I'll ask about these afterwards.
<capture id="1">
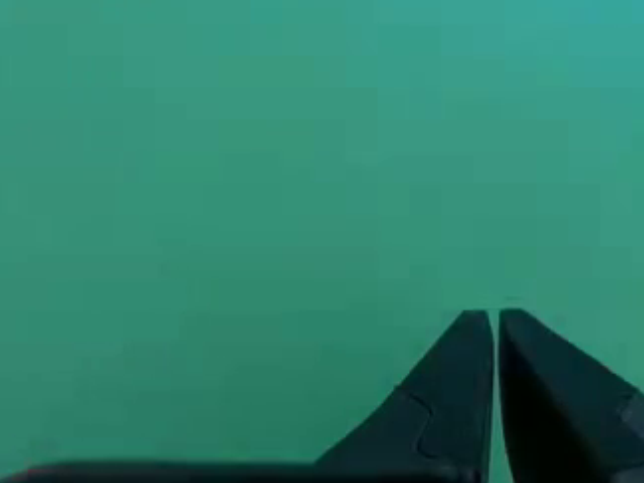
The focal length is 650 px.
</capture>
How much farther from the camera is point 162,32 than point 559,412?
I'd say 75 mm.
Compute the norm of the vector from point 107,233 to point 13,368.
That's roughly 29 mm.
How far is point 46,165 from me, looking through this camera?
About 132 mm.
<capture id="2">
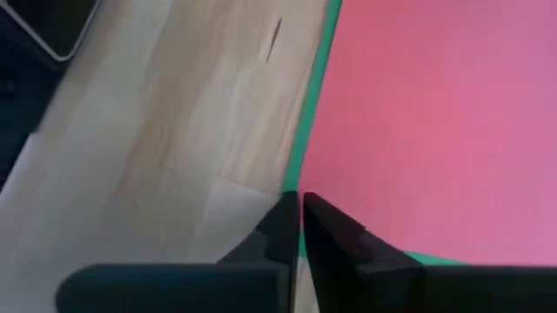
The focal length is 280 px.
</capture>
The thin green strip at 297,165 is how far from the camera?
I'd say 108 mm.
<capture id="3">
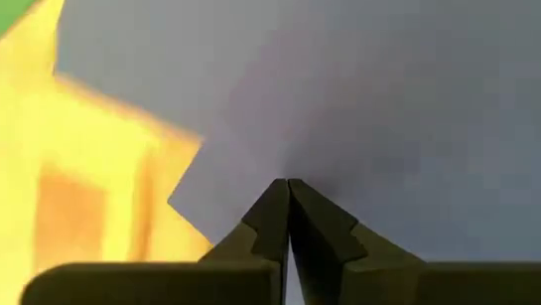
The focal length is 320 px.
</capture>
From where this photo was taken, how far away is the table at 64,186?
It's about 142 mm away.
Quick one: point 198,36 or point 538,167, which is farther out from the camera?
Point 198,36 is the more distant one.
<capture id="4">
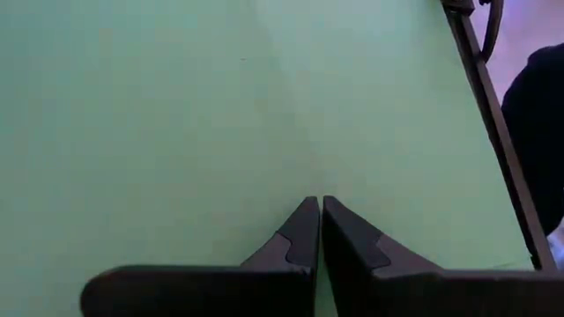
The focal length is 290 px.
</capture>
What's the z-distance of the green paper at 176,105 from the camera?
123 mm.
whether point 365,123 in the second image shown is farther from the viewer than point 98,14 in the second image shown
yes
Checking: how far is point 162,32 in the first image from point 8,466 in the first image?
The distance is about 88 mm.
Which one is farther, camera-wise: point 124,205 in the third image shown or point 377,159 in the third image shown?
Point 124,205 in the third image shown lies farther out.
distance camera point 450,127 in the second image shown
I'd say 120 mm.
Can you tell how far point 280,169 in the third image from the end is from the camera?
Roughly 108 mm.
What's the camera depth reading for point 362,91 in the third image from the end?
I'd estimate 114 mm.
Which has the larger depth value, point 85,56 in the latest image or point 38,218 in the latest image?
The more distant is point 85,56 in the latest image.
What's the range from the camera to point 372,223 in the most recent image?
115 mm, roughly.
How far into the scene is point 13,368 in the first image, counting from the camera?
Depth: 123 mm.
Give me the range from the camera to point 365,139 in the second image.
Its depth is about 112 mm.
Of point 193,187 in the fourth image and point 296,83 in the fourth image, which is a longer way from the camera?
That's point 296,83 in the fourth image.
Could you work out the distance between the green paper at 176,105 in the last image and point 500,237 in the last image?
Estimated: 151 mm.
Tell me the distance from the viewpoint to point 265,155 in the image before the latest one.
Estimated at 111 mm.
